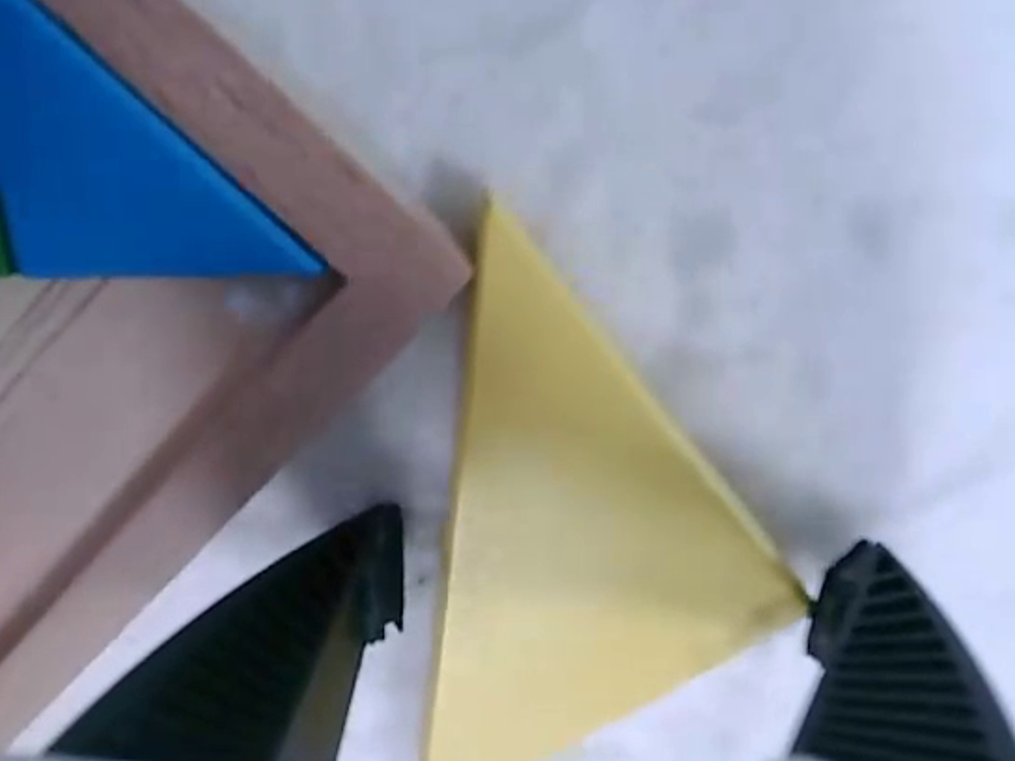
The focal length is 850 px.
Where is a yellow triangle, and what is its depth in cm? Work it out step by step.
Position in the image: (611, 569)
Endpoints: (454, 509), (770, 543)
Apparent size = sqrt((770 - 454)^2 + (543 - 509)^2) = 318 px
Physical size: about 4.7 cm
Distance from the camera = focal length * physical size / apparent size = 850 * 4.7 / 318 = 12.6 cm
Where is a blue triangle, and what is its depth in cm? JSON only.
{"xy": [109, 194], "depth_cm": 10.1}
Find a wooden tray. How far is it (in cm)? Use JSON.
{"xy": [64, 437], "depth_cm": 12.1}
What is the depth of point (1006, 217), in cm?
11.8
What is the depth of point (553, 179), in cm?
11.1
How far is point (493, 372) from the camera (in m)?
0.116
